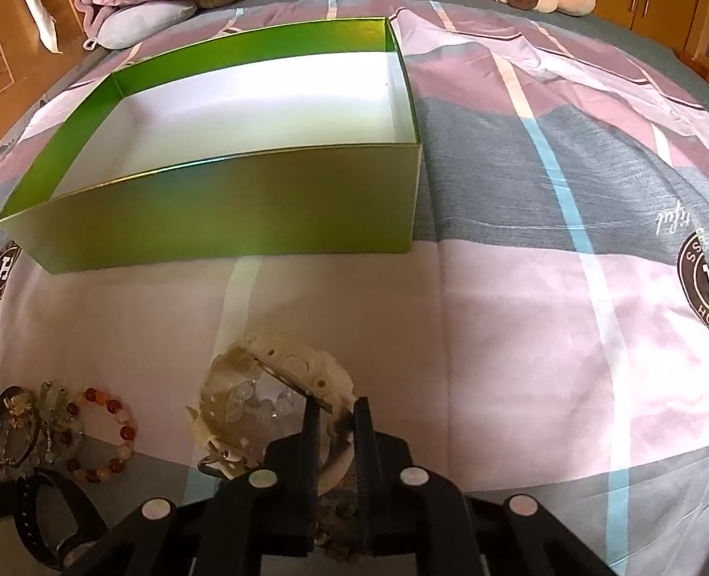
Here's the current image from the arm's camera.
(1) Is the point at (x=609, y=440) less than 0.07 metres out from the lens?
Solution: no
(2) Give the depth of the point at (x=591, y=488) relative to the camera. Answer in m. Roughly is fine. Leave out the unit.
Solution: 0.12
(3) Work out how far the point at (x=108, y=148) is from the camera's viewpoint. Answer in m. Roughly is fine. Leave out the unit.
Solution: 0.27
(4) depth of the point at (x=522, y=173)
Answer in m. Roughly is fine. Leave out the unit.
Solution: 0.23
(5) Tell me the distance between the camera and the point at (x=488, y=438). Answer in m. Roughly is fine. Leave out the unit.
Solution: 0.14
(6) need distance the point at (x=108, y=148) to the point at (x=488, y=438)
Answer in m. Roughly is fine. Leave out the unit.
Solution: 0.39
